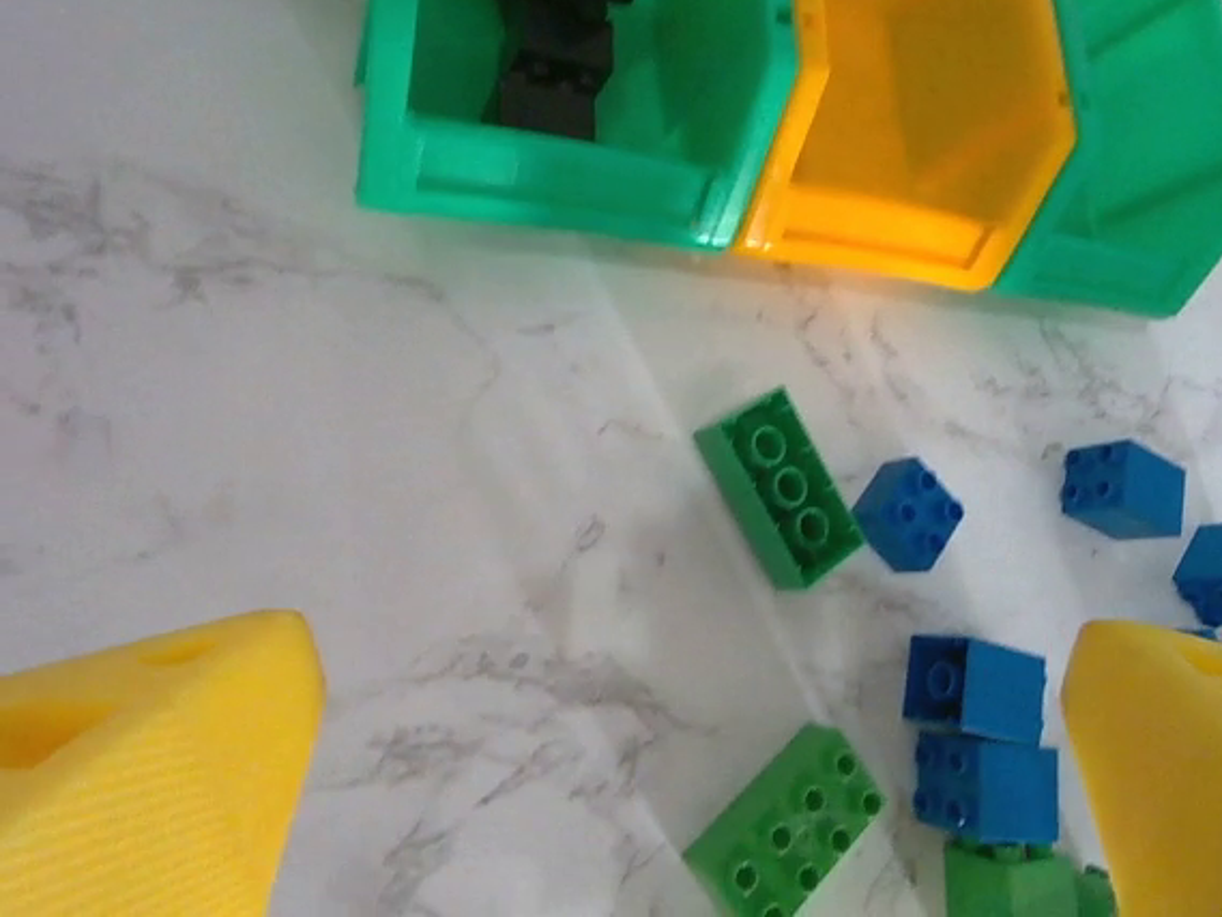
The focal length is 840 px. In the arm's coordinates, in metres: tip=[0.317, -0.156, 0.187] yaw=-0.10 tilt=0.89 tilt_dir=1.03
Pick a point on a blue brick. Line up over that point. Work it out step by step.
Blue brick: at (971, 686)
Going straight down, the gripper lands at: (413, 635)
Gap right in the image ~ 0.185 m
Gap up in the image ~ -0.016 m
Image right, in the arm's axes = (cos(yaw), sin(yaw)) = (cos(-0.10), sin(-0.10)) = (0.995, -0.100)
Image up, in the arm's axes = (-sin(yaw), cos(yaw)) = (0.100, 0.995)
Move = gap right * image right + gap up * image up = 0.185 * (0.995, -0.100) + (-0.016) * (0.100, 0.995) = (0.182, -0.034) m
New position = tip + move = (0.317, -0.156) + (0.182, -0.034) = (0.499, -0.190) m
Length of the move = sqrt(0.182**2 + (-0.034)**2) = 0.185 m
Lined up before the move (within 0.02 m)? 0.185 >= 0.02, so no
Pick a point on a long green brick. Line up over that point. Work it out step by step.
Long green brick: at (991, 879)
Going straight down, the gripper lands at: (413, 635)
Gap right in the image ~ 0.198 m
Gap up in the image ~ -0.082 m
Image right, in the arm's axes = (cos(yaw), sin(yaw)) = (cos(-0.10), sin(-0.10)) = (0.995, -0.100)
Image up, in the arm's axes = (-sin(yaw), cos(yaw)) = (0.100, 0.995)
Move = gap right * image right + gap up * image up = 0.198 * (0.995, -0.100) + (-0.082) * (0.100, 0.995) = (0.189, -0.101) m
New position = tip + move = (0.317, -0.156) + (0.189, -0.101) = (0.506, -0.257) m
Length of the move = sqrt(0.189**2 + (-0.101)**2) = 0.214 m
Lined up before the move (within 0.02 m)? 0.214 >= 0.02, so no
